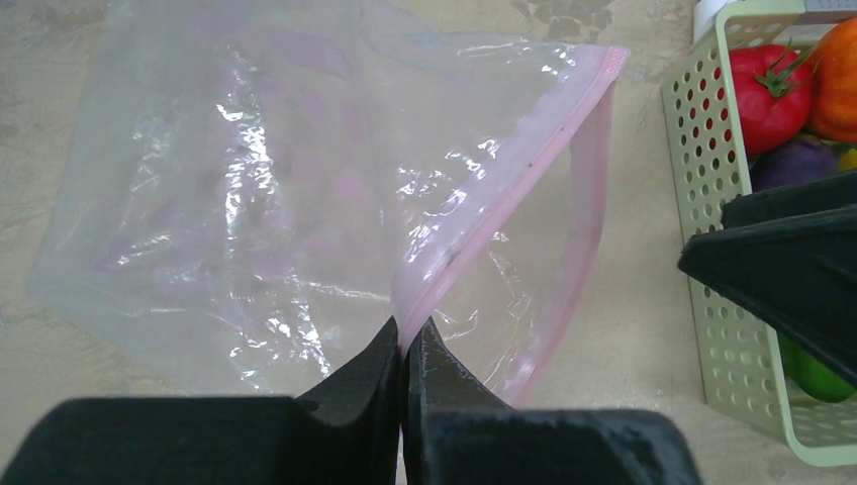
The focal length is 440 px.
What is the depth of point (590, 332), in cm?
33.5
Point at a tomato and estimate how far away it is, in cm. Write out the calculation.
Position in the image: (772, 73)
Edges: (767, 45), (783, 144)
Size in the image = sqrt((783 - 767)^2 + (144 - 45)^2) = 100 px
Physical size: about 7.2 cm
Depth = focal length * physical size / size in the image = 440 * 7.2 / 100 = 31.7 cm
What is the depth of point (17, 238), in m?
0.315
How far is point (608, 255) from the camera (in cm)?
34.4
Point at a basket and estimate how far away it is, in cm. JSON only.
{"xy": [751, 394], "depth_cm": 28.0}
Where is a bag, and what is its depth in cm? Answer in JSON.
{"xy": [316, 143], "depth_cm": 33.9}
